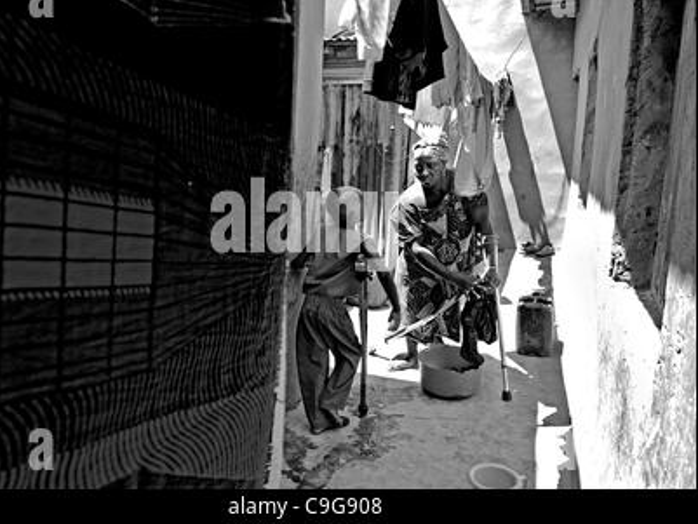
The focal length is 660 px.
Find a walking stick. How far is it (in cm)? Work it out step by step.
Position in the image: (362, 331)
Edges: (362, 255), (362, 416)
Apparent span = 416 - 255 = 161 px
Actual span ≈ 80.7 cm
Depth = focal length × actual span / apparent span = 660 × 80.7 / 161 = 330.8 cm
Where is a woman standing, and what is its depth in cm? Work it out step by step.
Position in the image: (439, 246)
Edges: (416, 366), (446, 136)
Apparent span = √((446 - 416)² + (366 - 136)²) = 232 px
Actual span ≈ 138.9 cm
Depth = focal length × actual span / apparent span = 660 × 138.9 / 232 = 395.1 cm
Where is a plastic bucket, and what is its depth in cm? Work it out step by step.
Position in the image: (448, 373)
Edges: (420, 354), (476, 392)
Apparent span = √((476 - 420)² + (392 - 354)²) = 68 px
Actual span ≈ 38.1 cm
Depth = focal length × actual span / apparent span = 660 × 38.1 / 68 = 369.8 cm
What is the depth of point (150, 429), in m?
1.541
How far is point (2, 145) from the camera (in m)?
1.295
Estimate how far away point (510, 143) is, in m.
5.748
